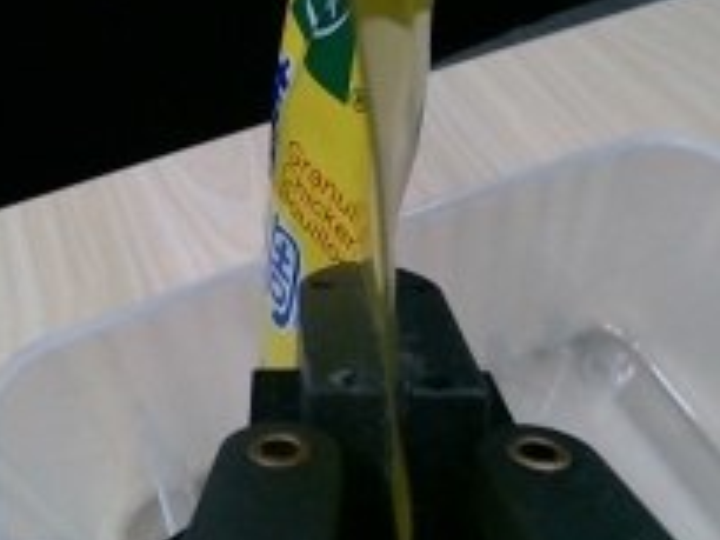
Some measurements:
Depth to pixel (301,442), please. Estimated at 0.071 m.
Which is closer to the camera if you compare pixel (573,404) and pixel (630,51)? Closer: pixel (573,404)
i need the depth for pixel (75,368) 0.216 m.
I'd like the distance from the camera to pixel (37,460). 0.212 m or so.
Give me the depth of pixel (418,390). Depth: 0.077 m.
From pixel (75,368), how far is pixel (37,460)? I'd say 0.028 m.
How far apart, point to point, are pixel (418,390) and pixel (301,442)? Roughly 0.013 m.
Camera distance of pixel (252,164)? I'd estimate 0.387 m.
